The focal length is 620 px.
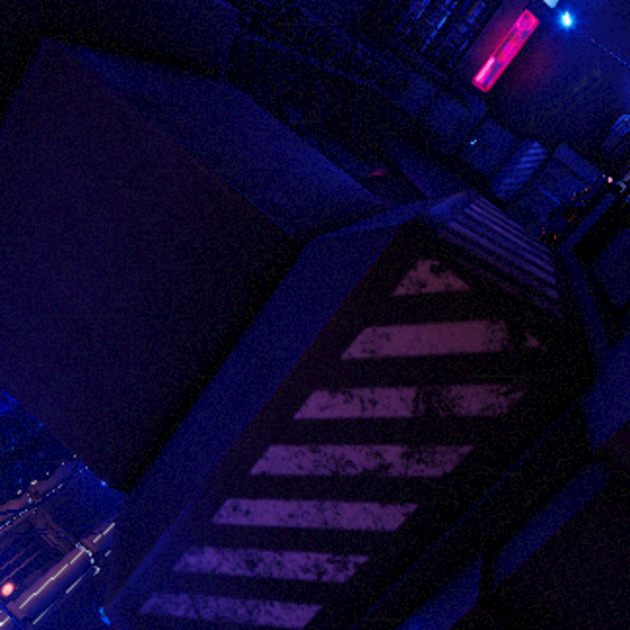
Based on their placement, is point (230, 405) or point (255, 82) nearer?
point (230, 405)

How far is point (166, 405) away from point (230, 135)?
5.64ft

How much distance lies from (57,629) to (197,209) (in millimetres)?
34974

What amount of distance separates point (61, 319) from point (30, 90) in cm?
132

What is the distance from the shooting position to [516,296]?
270cm

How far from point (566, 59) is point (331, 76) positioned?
11.3 meters

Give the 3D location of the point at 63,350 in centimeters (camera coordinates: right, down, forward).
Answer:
(-149, 19, 378)

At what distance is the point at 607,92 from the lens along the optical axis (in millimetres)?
27678

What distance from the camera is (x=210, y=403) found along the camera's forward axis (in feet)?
10.9

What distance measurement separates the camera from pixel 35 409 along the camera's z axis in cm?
396

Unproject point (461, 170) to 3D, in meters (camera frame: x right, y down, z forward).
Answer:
(7.21, -7.20, 29.74)

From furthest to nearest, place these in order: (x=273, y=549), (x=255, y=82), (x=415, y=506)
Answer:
(x=255, y=82) → (x=273, y=549) → (x=415, y=506)

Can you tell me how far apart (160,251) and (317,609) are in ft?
6.44

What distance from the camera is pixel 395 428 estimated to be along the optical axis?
275 centimetres

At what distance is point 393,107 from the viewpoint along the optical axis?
27306 millimetres

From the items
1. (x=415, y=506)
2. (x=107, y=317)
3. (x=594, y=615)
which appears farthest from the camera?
(x=107, y=317)

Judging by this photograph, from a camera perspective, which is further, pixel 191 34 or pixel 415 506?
pixel 191 34

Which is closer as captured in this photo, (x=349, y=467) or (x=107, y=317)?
(x=349, y=467)

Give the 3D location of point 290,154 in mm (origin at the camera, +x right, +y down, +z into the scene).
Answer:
(-176, -1192, 4477)

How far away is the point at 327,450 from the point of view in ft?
9.45

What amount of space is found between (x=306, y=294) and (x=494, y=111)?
29.7 metres

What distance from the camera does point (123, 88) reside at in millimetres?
3384

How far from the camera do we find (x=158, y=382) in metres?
3.60
